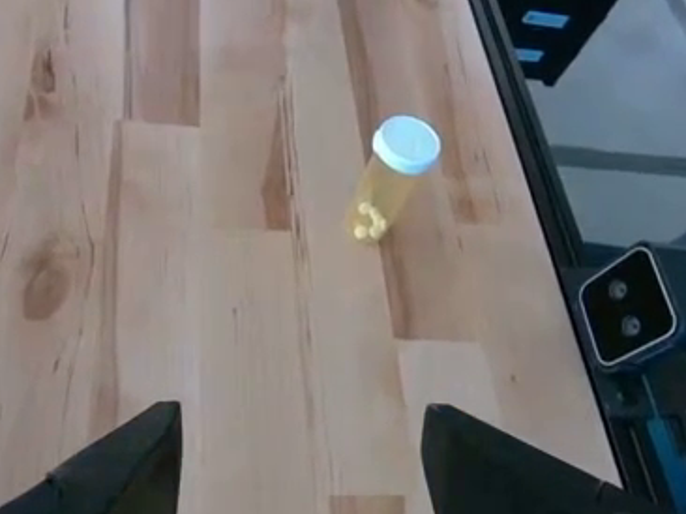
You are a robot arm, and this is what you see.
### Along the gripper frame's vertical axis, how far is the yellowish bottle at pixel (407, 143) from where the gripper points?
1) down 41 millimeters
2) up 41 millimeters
2) up 41 millimeters

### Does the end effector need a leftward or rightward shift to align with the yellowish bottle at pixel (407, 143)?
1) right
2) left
1) right

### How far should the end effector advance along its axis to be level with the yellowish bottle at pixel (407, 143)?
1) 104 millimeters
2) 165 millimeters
2) 165 millimeters

